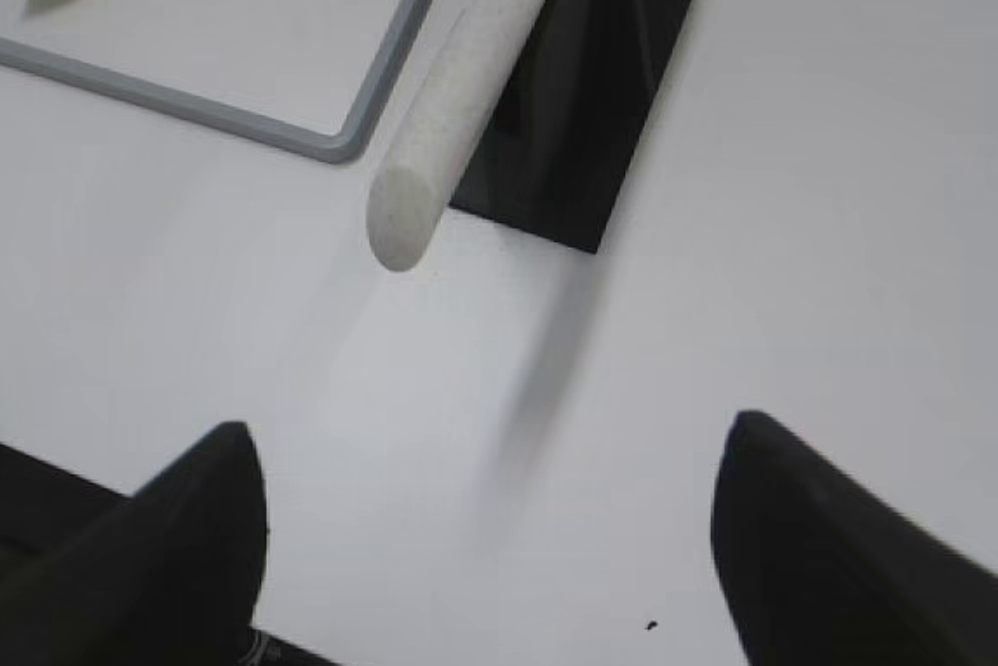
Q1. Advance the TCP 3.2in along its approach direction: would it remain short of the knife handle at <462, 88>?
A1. yes

